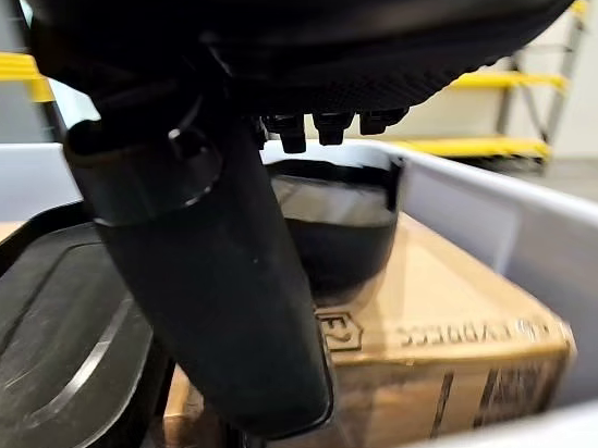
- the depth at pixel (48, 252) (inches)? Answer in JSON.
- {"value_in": 9.7}
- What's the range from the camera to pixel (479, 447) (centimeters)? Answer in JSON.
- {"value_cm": 8.9}
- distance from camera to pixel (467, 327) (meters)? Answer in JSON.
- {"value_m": 0.135}
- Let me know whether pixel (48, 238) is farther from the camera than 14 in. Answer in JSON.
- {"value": false}
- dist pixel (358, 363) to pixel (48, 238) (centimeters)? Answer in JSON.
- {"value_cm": 27.0}
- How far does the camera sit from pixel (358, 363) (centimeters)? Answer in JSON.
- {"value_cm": 12.1}
